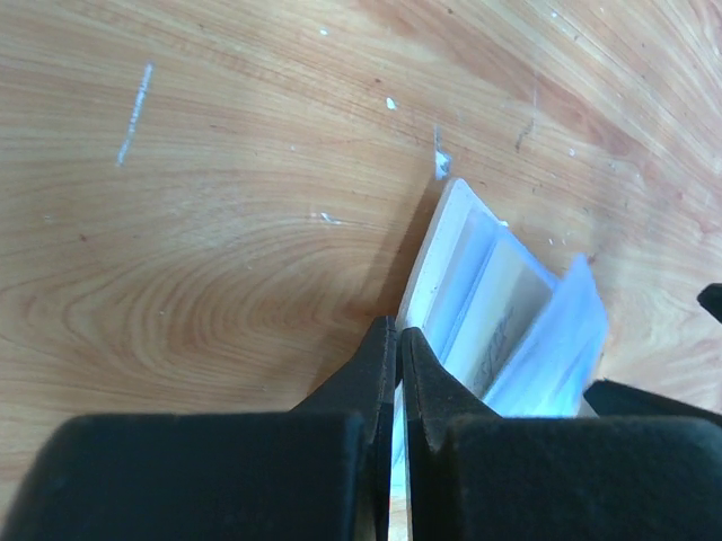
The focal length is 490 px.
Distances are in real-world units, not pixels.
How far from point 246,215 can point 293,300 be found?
0.093ft

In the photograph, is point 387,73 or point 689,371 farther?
point 689,371

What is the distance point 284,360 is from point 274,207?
45mm

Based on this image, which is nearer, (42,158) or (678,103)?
(42,158)

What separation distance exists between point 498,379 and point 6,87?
0.17m

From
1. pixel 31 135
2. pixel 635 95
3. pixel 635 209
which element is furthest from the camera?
pixel 635 209

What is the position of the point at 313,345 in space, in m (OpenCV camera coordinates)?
(-0.014, 0.023, 0.149)

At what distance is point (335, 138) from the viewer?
139mm

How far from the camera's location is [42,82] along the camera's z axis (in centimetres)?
10.0

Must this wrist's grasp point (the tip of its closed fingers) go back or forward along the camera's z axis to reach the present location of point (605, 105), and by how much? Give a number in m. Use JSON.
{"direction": "forward", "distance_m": 0.069}

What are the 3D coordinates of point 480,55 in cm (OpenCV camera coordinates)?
(4.1, -7.4, 16.5)

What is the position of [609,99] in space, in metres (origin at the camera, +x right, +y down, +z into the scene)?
(0.117, -0.080, 0.218)

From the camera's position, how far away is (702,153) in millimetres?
297

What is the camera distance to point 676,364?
1.145 ft

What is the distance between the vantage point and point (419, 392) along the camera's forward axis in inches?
3.61

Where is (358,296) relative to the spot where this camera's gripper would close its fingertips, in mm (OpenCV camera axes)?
(-14, -12, 7)

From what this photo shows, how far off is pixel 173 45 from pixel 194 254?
0.05 meters

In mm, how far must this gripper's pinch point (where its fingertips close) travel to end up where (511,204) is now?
79

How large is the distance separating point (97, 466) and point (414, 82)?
14.2 cm

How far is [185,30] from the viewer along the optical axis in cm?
11.2

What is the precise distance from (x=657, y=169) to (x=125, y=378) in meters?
0.28

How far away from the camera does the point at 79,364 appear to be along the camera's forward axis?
0.11m

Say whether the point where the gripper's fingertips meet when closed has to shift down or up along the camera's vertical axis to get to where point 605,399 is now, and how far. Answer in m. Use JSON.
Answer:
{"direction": "down", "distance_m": 0.027}

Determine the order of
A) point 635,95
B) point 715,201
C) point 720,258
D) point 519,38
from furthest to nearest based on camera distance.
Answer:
point 720,258 → point 715,201 → point 635,95 → point 519,38

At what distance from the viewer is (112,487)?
0.108 ft

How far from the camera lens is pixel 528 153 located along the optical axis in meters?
0.19

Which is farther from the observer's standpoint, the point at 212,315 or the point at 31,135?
the point at 212,315
